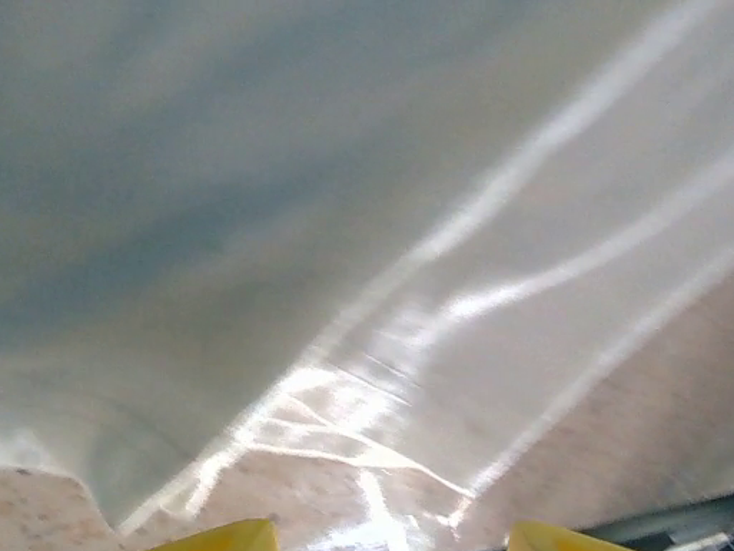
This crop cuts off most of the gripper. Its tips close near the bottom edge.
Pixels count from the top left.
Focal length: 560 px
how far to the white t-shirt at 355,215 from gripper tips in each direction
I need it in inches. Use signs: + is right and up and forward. [0, 2, 2]
